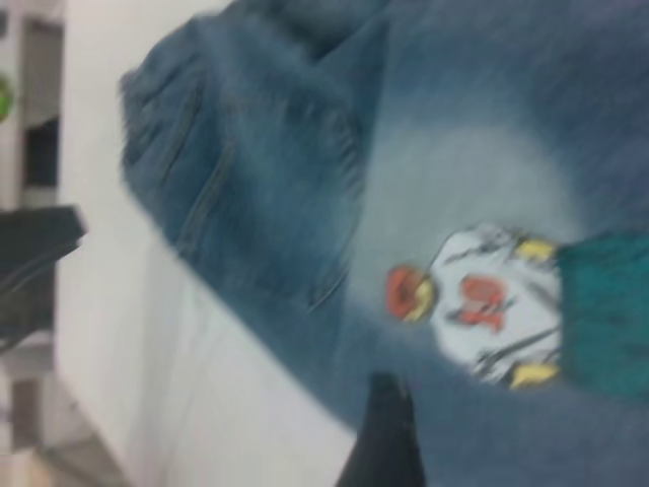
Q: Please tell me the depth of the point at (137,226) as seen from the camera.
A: Roughly 0.58 meters.
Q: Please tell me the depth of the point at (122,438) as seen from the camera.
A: Roughly 0.63 meters.
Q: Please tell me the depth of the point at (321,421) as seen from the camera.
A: Roughly 0.36 meters.
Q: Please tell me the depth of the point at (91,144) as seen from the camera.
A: Roughly 0.67 meters.
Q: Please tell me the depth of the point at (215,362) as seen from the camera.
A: Roughly 0.47 meters.
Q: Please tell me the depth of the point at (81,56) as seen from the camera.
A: Roughly 0.69 meters.
